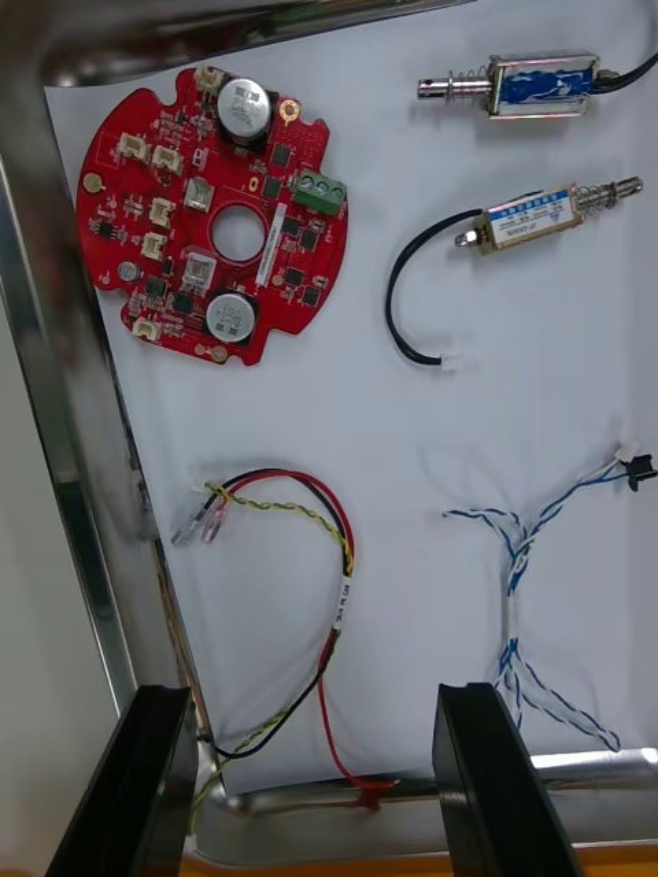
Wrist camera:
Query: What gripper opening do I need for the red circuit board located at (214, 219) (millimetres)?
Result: 92
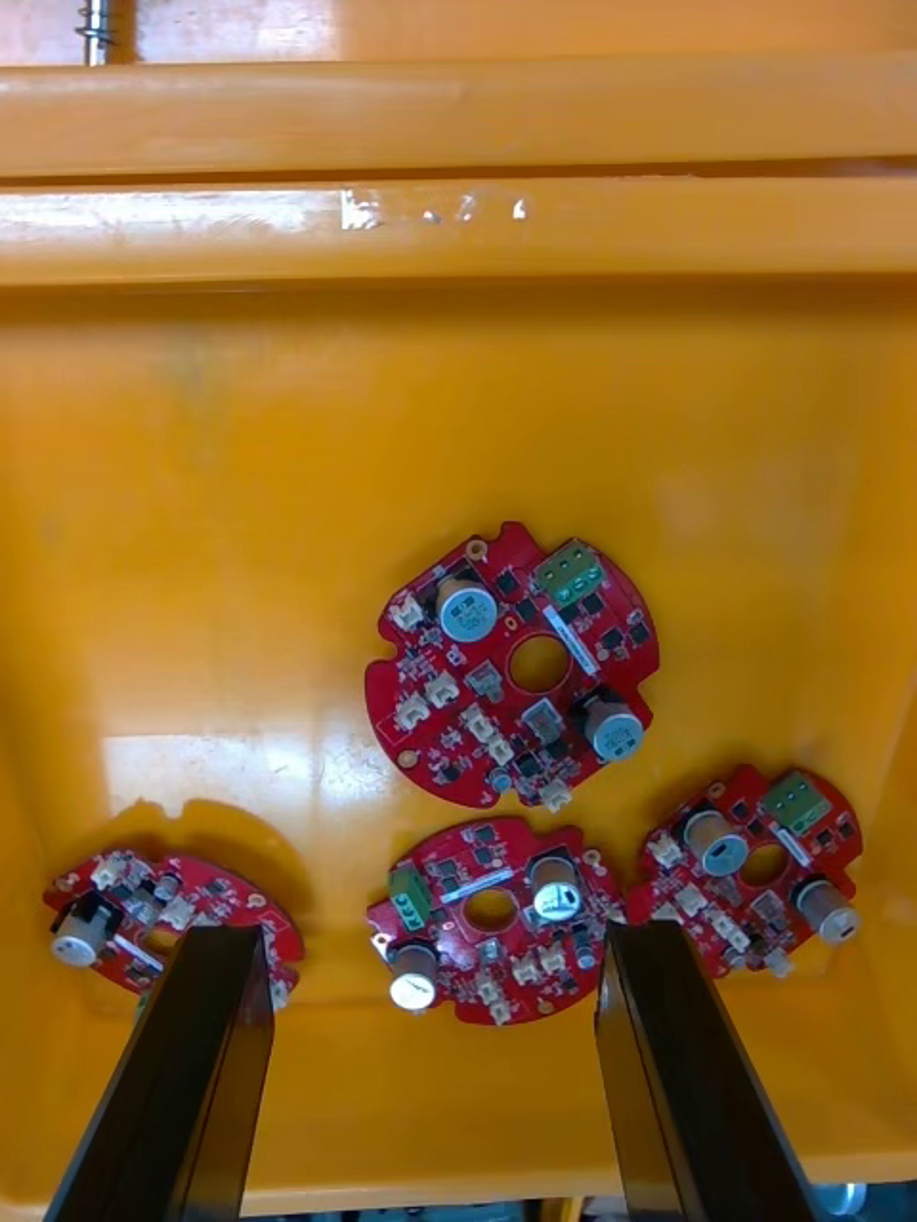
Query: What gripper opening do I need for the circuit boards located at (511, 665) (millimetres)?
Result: 90
